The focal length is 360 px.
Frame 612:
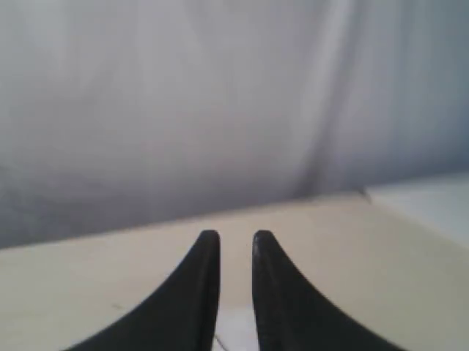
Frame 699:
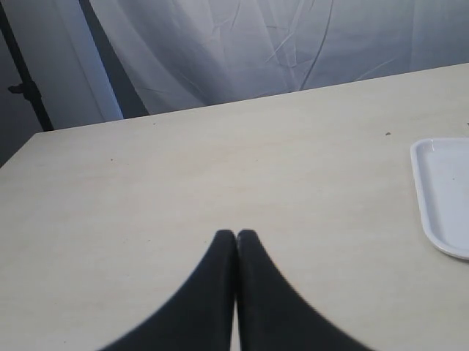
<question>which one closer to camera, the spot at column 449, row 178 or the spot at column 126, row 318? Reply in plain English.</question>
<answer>The spot at column 126, row 318 is nearer.</answer>
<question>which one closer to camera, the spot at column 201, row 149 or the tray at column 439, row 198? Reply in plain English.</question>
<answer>It looks like the tray at column 439, row 198 is nearer.</answer>
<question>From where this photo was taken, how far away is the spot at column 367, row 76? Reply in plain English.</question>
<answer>It's about 79.3 cm away.</answer>
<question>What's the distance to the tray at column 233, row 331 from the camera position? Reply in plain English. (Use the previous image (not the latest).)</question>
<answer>It's about 49.3 cm away.</answer>
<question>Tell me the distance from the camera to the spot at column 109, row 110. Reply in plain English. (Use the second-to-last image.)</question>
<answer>Roughly 75.7 cm.</answer>
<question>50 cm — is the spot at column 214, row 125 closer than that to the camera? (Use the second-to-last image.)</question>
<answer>no</answer>
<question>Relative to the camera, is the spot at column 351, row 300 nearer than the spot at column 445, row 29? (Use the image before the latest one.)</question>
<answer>yes</answer>
